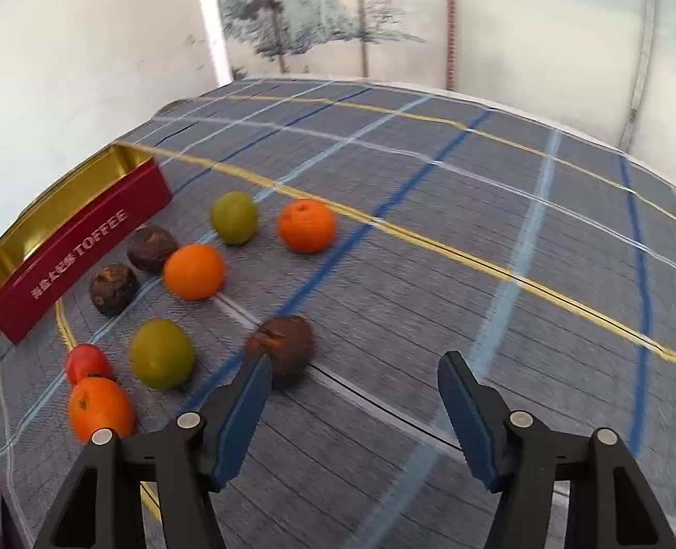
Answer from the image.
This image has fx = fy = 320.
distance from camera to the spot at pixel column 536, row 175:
26 cm
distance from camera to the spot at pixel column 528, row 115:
38 cm
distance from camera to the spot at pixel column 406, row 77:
88 cm
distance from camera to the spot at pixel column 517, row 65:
57 cm
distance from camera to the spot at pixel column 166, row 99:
144 cm
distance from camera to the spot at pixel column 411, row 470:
11 cm
